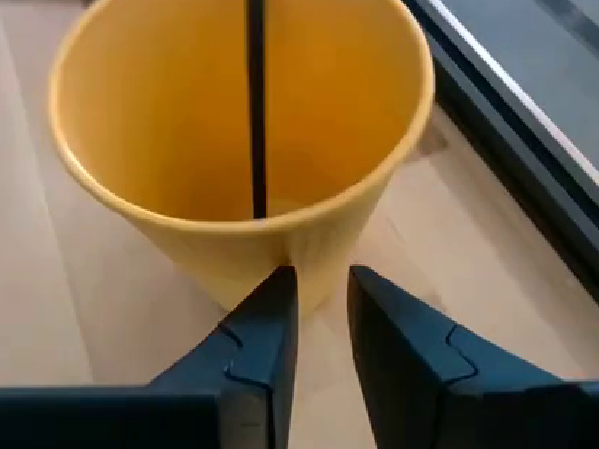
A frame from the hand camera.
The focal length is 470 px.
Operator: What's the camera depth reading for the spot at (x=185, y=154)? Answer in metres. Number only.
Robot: 0.151
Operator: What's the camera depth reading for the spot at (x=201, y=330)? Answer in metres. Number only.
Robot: 0.180
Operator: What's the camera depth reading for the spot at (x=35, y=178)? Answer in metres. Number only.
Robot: 0.211
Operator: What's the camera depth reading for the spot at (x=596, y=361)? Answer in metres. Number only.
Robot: 0.172
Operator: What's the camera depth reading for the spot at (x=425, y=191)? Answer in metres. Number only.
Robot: 0.204
